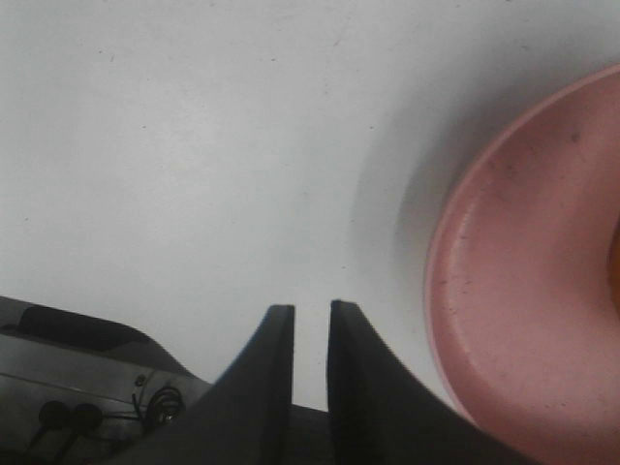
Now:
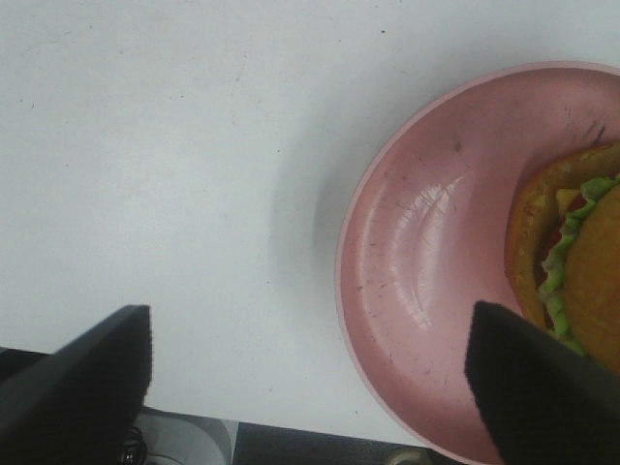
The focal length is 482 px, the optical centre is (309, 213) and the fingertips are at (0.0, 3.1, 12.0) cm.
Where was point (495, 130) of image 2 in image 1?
out of view
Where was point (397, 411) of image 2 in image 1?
[467, 407]
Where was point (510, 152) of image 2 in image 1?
out of view
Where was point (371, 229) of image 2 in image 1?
[465, 221]
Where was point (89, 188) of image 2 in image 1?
[165, 152]
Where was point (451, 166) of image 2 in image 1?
[564, 157]
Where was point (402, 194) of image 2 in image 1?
[505, 185]
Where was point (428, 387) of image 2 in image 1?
[503, 390]
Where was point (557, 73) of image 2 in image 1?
out of view
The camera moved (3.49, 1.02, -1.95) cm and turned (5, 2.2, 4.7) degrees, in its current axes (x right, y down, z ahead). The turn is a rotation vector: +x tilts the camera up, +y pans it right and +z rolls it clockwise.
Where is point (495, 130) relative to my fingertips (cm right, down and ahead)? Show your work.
Match in image 1: out of view, so can't triangulate
Depth ≈ 24.7 cm
Right of the camera = (x − centre x) × depth ÷ focal length = (495 − 309) × 24.7 ÷ 482 = 9.5 cm
Down from the camera = (y − centre y) × depth ÷ focal length = (130 − 213) × 24.7 ÷ 482 = -4.3 cm
Offset = (right, down, depth) − fingertips = (9.5, -4.3, 24.7) − (0.0, 3.1, 12.0) = (9.5, -7.4, 12.7) cm
Between the fingers? no
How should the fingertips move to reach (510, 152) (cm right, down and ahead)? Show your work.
Match in image 1: out of view, so can't triangulate
Depth ≈ 25.3 cm
Right of the camera ≈ 10.4 cm
Down from the camera ≈ -3.2 cm
Offset = (right, down, depth) − fingertips = (10.4, -3.2, 25.3) − (0.0, 3.1, 12.0) = (10.4, -6.3, 13.3) cm
Between the fingers? no
